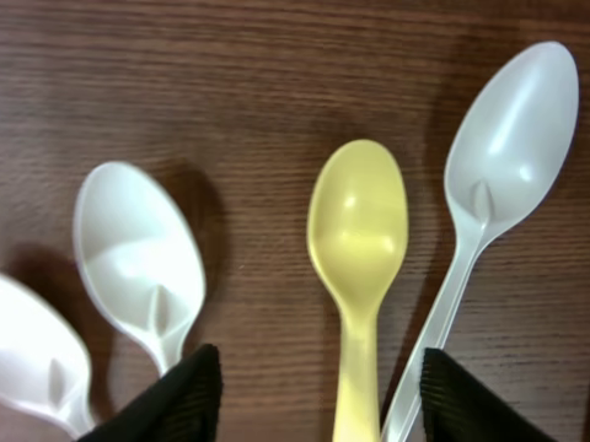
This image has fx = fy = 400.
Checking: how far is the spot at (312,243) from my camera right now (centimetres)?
about 13.0 centimetres
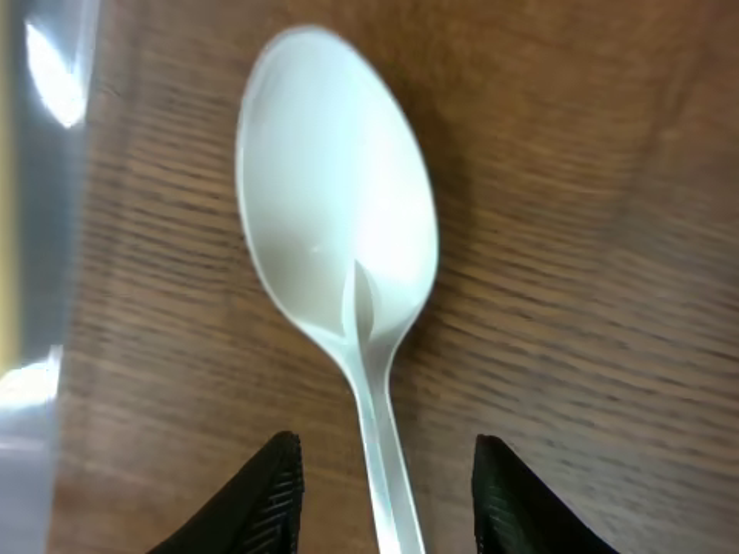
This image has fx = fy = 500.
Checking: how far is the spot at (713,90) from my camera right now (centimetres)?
about 9.5 centimetres
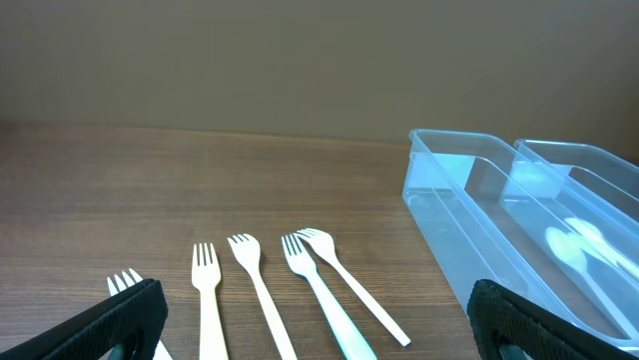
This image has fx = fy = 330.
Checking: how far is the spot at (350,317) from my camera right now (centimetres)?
about 29.0 centimetres
